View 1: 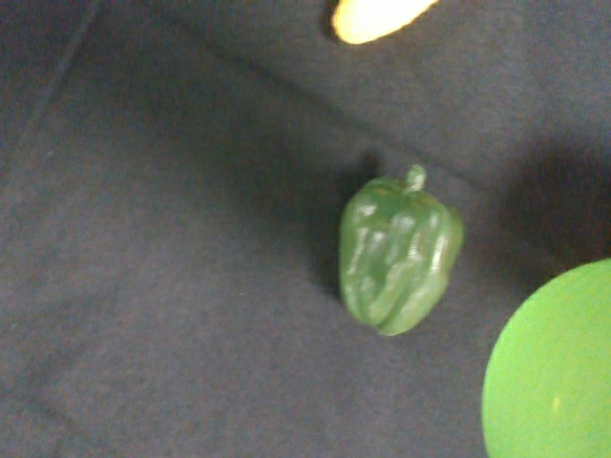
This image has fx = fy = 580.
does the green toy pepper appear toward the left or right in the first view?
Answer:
right
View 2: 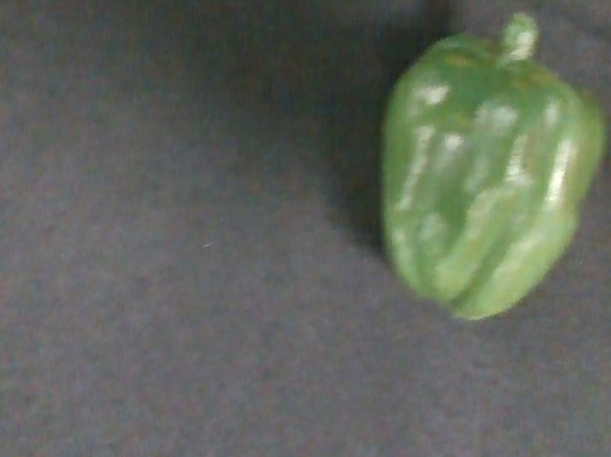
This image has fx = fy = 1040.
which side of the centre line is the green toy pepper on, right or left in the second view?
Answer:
right
